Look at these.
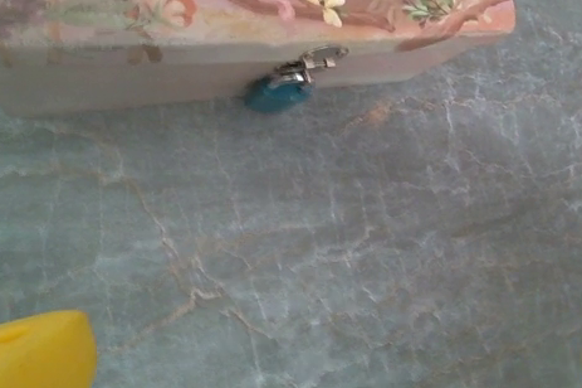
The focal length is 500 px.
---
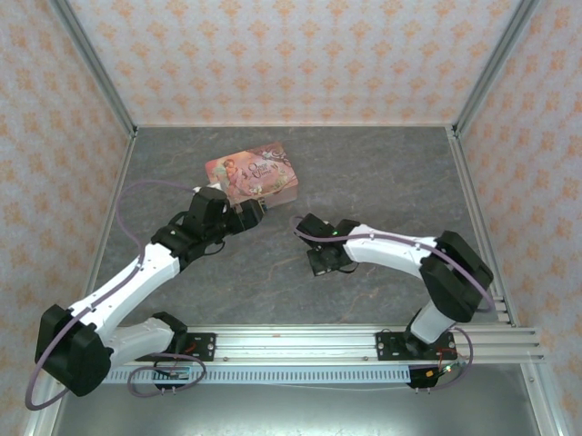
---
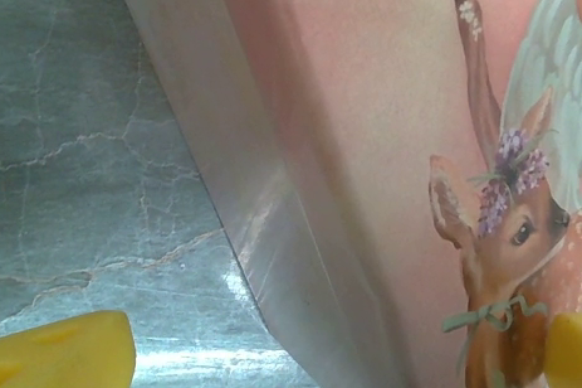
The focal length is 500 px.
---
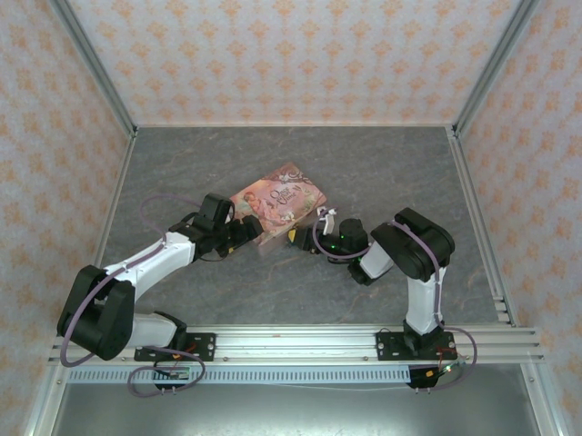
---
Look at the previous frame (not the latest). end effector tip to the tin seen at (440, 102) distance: 5 cm
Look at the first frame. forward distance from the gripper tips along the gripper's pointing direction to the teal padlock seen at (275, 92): 15 cm
